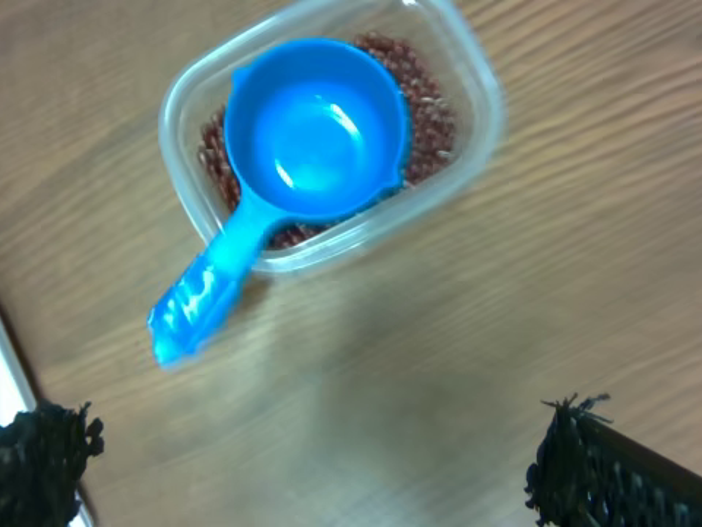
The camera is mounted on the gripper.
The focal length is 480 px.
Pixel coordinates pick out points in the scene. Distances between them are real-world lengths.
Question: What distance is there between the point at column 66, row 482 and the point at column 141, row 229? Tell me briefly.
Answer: Roughly 23.5 centimeters.

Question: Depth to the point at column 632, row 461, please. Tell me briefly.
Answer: Depth: 7.5 centimeters.

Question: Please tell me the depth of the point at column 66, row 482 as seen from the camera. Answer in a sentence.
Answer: It's roughly 8.5 centimeters from the lens.

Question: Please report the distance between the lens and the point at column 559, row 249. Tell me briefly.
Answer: About 30.6 centimeters from the camera.

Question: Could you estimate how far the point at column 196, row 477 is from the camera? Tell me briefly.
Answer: Close to 29.1 centimeters.

